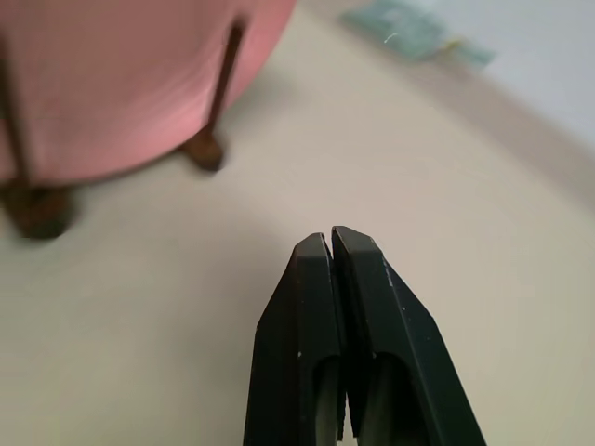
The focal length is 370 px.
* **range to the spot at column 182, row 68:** 192 millimeters
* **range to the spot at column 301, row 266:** 75 millimeters
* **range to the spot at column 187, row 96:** 208 millimeters
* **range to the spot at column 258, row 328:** 66 millimeters
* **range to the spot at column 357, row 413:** 67 millimeters
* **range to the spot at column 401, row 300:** 69 millimeters
